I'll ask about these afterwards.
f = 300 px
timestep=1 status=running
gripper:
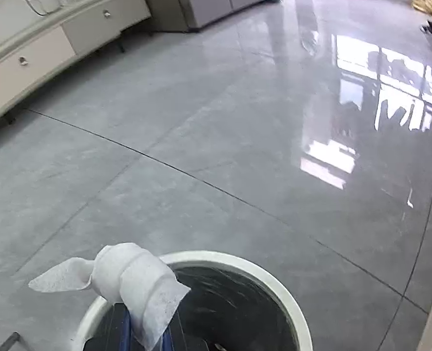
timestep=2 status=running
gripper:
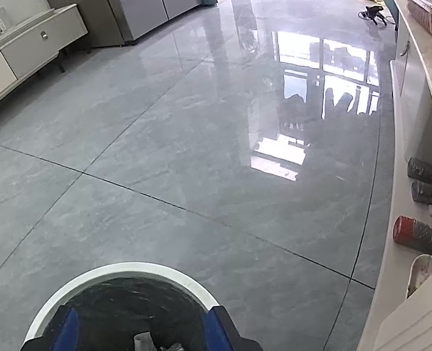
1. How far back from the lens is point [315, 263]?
58.9 centimetres
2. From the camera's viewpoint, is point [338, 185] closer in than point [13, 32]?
yes
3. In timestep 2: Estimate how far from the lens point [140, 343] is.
40.0 centimetres
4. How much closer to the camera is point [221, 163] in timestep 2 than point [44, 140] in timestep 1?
28.0 centimetres
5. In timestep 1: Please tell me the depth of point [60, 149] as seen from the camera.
102.0 centimetres
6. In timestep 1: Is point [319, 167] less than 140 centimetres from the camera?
yes
